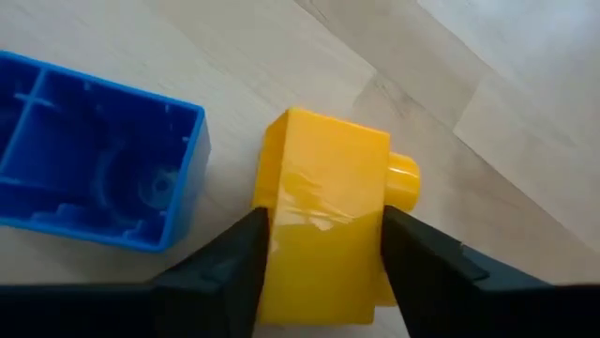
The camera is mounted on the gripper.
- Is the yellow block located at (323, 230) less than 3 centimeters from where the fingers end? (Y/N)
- Y
